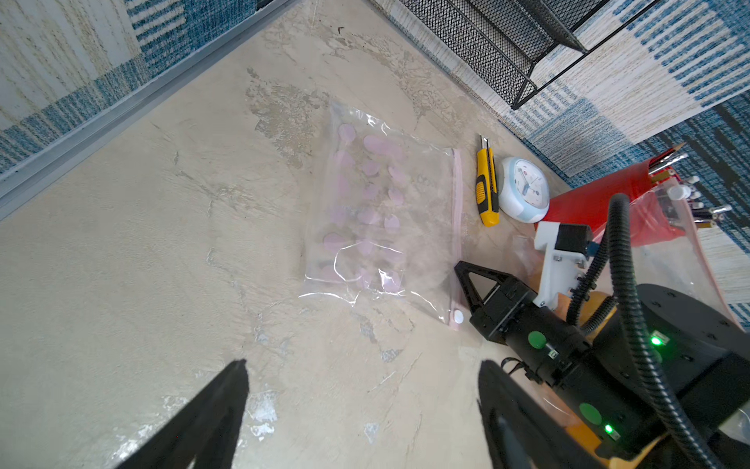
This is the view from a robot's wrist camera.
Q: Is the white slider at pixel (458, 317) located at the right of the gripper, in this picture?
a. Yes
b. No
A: a.
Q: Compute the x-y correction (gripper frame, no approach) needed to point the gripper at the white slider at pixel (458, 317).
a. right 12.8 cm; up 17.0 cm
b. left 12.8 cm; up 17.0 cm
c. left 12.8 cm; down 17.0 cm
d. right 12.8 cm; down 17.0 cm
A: d.
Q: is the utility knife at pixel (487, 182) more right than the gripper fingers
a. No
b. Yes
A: b.
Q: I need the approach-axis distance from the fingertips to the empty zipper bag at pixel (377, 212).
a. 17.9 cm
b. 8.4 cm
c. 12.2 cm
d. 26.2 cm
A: d.
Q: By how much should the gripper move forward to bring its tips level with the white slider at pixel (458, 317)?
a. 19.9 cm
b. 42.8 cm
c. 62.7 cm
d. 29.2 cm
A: a.
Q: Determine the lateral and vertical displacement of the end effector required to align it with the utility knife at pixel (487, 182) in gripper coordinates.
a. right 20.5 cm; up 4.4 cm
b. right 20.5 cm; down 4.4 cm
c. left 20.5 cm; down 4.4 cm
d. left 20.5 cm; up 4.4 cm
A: b.
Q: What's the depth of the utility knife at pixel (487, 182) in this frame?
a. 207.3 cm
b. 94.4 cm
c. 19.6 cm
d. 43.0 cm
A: d.
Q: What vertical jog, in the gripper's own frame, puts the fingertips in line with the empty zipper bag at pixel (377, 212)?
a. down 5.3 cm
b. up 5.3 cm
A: a.
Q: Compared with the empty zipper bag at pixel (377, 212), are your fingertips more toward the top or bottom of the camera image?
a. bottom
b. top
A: a.
